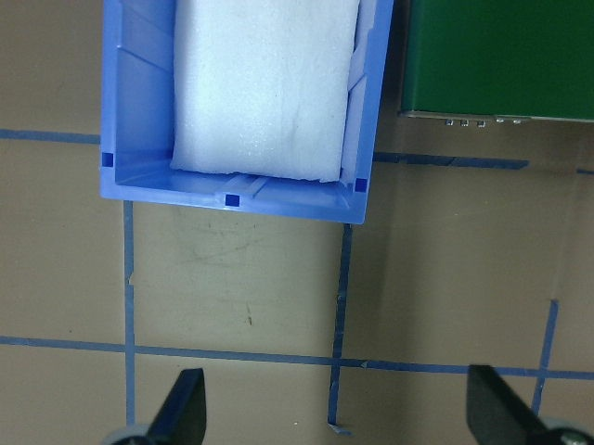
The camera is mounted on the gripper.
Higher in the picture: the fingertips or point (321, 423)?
the fingertips
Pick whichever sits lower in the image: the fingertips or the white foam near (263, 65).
the fingertips
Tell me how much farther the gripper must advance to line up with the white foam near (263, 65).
approx. 264 millimeters
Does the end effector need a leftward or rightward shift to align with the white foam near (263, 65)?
left
